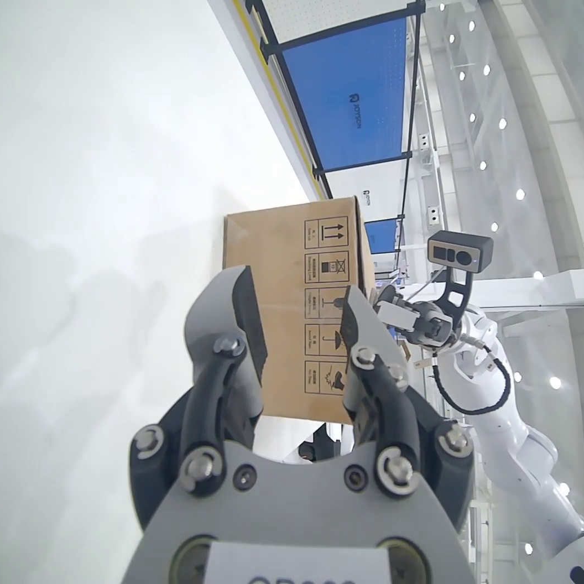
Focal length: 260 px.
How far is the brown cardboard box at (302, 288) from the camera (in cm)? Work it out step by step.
Real size: about 23.2 cm
Edge pixels: (290, 206), (321, 420)
Size in the image = sqrt((321 - 290)^2 + (420 - 206)^2) = 216 px
Distance from the camera = focal length * real size / size in the image = 260 * 23.2 / 216 = 27.9 cm
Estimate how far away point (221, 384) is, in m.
0.073
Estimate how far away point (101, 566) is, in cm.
16.2
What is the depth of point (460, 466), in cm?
6.5
